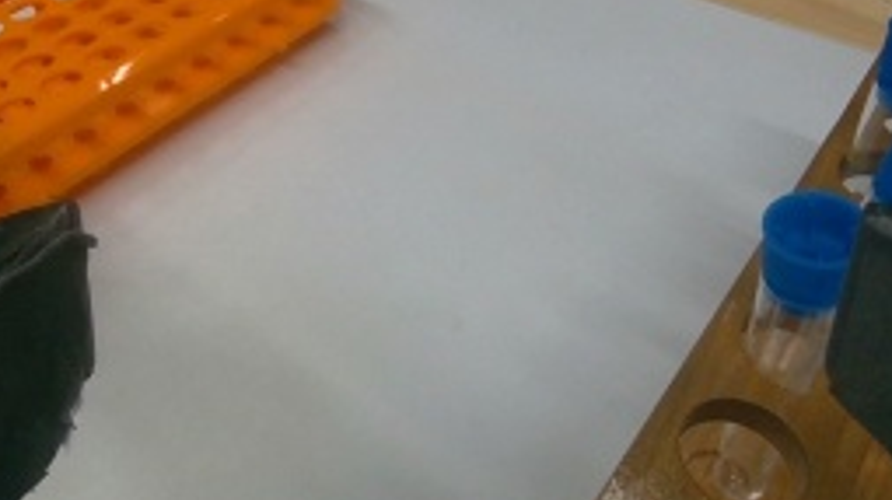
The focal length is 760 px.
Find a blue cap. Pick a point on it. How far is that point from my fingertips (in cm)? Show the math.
Where the fingertips would meet: at (439, 246), depth: about 11.2 cm
Blue cap: at (809, 218), depth: about 12.7 cm
Ahead = object depth - fingertip depth = 12.7 - 11.2 = 1.5 cm
Right of the fingertips: about 6.4 cm
Down from the fingertips: about -0.4 cm
Straight-line distance = sqrt(ahead^2 + right^2 + down^2) = sqrt(1.5^2 + 6.4^2 + (-0.4)^2) = 6.6 cm
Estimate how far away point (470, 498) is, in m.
0.223
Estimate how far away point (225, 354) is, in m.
0.267
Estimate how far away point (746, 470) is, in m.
0.146
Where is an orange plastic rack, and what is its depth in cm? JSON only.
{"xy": [50, 71], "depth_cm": 31.9}
